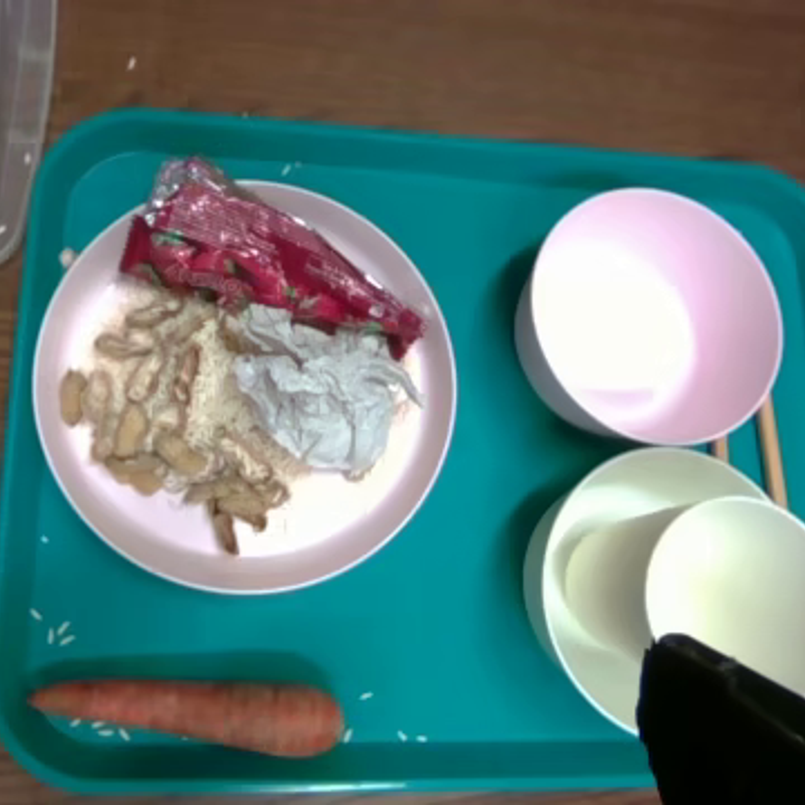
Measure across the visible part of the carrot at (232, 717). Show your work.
Real size ≈ 12.5 cm
Edge pixels: (36, 707), (342, 723)
Size in the image = √((342 − 36)² + (723 − 707)²) = 306 px
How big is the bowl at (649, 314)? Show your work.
Real size ≈ 11.4 cm
Edge pixels: (629, 437), (677, 195)
Size in the image = √((677 − 629)² + (437 − 195)²) = 247 px
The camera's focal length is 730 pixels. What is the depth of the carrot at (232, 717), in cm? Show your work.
Distance from the camera = focal length × real size ÷ size in the image = 730 × 12.5 ÷ 306 = 29.8 cm
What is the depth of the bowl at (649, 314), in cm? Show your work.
Distance from the camera = focal length × real size ÷ size in the image = 730 × 11.4 ÷ 247 = 33.7 cm
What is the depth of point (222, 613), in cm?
32.0
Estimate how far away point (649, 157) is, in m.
0.376
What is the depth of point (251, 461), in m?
0.322
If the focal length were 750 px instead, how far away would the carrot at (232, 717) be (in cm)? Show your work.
Distance from the camera = focal length × real size ÷ size in the image = 750 × 12.5 ÷ 306 = 30.6 cm
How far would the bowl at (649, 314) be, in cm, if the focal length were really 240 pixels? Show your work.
Distance from the camera = focal length × real size ÷ size in the image = 240 × 11.4 ÷ 247 = 11.1 cm
